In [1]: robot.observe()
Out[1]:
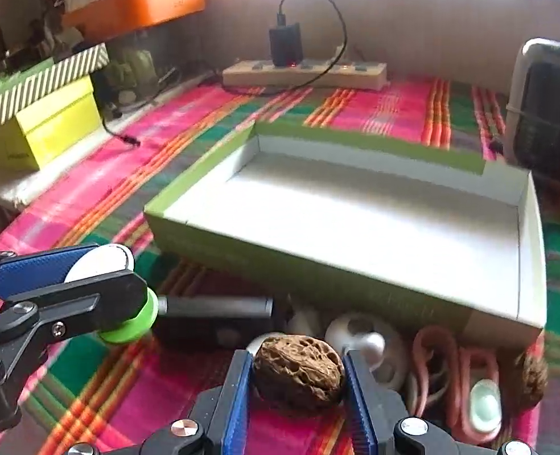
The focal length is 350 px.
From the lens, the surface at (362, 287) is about 0.164 m away.
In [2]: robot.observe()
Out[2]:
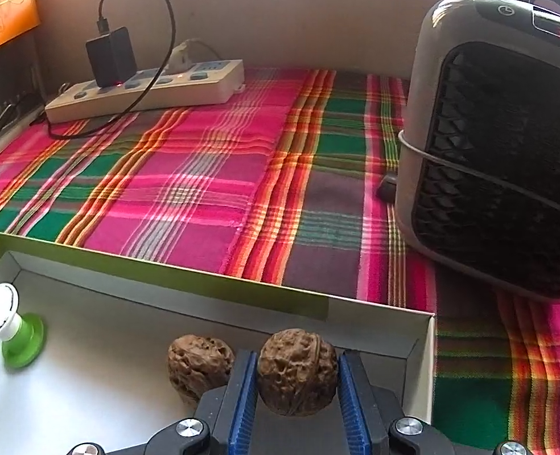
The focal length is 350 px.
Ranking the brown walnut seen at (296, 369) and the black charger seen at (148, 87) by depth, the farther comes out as the black charger.
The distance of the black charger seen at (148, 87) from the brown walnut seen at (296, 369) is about 0.307 m.
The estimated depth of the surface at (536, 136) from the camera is 0.101 m.
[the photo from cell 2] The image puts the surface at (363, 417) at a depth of 0.076 m.
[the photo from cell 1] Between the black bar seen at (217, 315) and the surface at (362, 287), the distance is 0.071 m.
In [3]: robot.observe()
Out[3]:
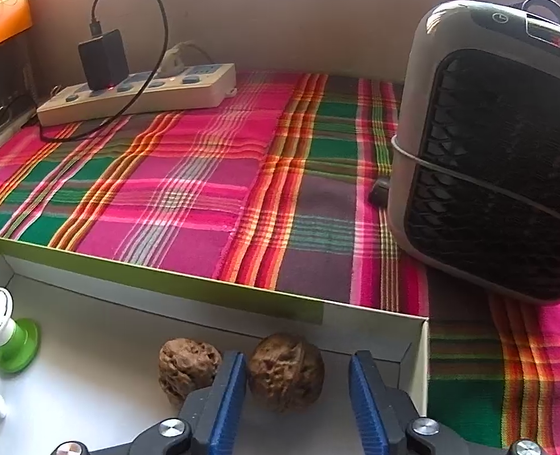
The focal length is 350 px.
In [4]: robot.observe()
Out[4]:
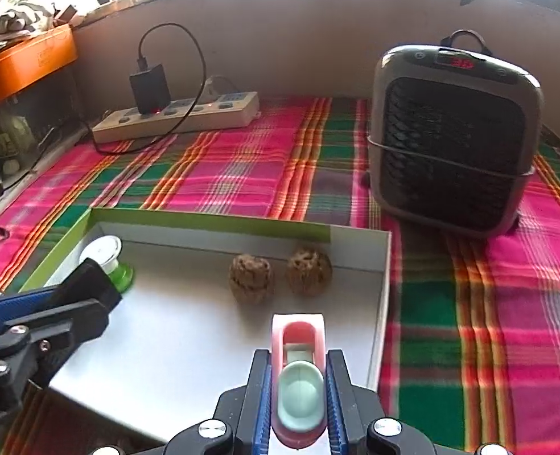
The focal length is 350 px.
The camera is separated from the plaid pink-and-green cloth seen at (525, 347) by 0.165 m.
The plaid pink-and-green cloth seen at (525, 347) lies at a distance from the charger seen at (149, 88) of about 0.513 m.
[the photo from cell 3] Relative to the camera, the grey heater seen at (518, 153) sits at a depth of 0.110 m.
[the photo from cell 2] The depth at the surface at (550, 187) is 0.106 m.
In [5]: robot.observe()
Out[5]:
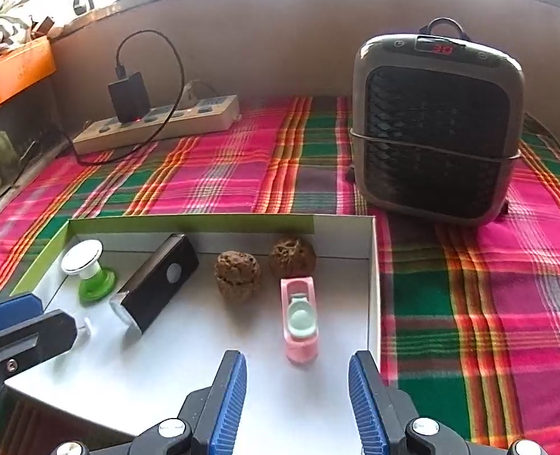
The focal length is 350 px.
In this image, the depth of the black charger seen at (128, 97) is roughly 0.439 m.
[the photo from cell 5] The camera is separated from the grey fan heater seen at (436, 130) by 0.202 m.
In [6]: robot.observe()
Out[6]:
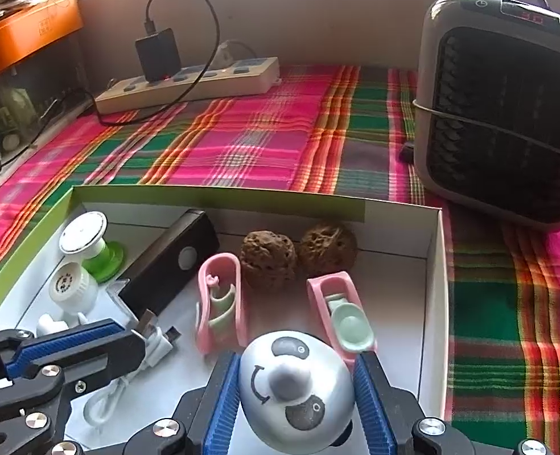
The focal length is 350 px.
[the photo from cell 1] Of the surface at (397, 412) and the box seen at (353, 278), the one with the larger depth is the box seen at (353, 278).
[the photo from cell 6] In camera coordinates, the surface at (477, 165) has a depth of 0.173 m.
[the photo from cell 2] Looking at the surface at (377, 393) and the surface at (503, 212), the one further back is the surface at (503, 212).
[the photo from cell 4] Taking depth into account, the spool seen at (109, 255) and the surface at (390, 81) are 0.218 m apart.
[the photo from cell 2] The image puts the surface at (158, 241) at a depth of 0.194 m.
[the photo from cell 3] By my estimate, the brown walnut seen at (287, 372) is 0.113 m from the camera.
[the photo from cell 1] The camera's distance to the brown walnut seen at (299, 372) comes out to 0.095 m.
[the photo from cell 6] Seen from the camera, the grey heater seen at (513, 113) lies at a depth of 0.145 m.
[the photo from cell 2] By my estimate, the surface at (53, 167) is 0.283 m from the camera.
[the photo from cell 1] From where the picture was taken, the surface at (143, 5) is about 0.457 m away.
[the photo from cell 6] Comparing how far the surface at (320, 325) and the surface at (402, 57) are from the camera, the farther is the surface at (402, 57).
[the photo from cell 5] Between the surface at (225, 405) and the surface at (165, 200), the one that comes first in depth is the surface at (225, 405).
